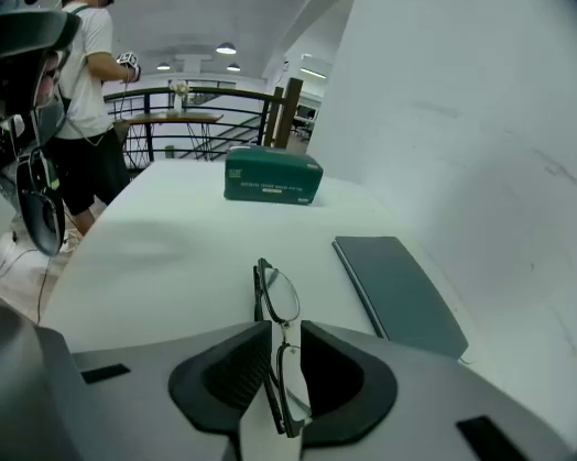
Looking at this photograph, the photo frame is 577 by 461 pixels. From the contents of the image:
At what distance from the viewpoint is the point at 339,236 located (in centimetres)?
25.2

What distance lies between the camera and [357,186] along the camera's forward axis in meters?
0.504

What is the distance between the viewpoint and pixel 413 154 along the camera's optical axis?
0.342 meters

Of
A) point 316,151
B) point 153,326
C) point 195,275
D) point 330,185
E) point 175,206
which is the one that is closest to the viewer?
point 153,326

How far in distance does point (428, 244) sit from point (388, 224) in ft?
0.333

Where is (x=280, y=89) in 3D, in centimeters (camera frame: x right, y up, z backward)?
(-14.0, 254.9, -251.6)

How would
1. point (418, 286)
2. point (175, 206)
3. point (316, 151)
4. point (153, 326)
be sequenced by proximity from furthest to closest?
point (316, 151) > point (175, 206) > point (418, 286) > point (153, 326)

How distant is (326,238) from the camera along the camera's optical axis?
257 mm

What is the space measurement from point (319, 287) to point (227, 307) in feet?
0.338

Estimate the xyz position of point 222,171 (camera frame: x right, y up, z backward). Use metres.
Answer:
(-0.150, 0.138, -0.358)

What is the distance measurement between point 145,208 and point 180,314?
18.4 cm

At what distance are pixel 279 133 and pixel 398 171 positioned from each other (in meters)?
1.973

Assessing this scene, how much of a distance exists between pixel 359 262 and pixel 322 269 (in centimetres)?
5.5

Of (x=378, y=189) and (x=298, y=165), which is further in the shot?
(x=378, y=189)

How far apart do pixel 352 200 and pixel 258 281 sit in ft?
1.080

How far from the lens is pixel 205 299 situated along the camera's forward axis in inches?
5.44

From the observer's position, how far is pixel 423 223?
0.318 m

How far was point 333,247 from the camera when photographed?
0.799 feet

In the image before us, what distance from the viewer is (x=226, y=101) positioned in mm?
1823

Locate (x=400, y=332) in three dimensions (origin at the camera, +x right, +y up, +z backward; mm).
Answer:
(122, -110, -142)

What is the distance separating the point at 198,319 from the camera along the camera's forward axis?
122 mm

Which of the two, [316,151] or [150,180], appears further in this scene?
[316,151]

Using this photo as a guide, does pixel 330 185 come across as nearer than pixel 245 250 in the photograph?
No
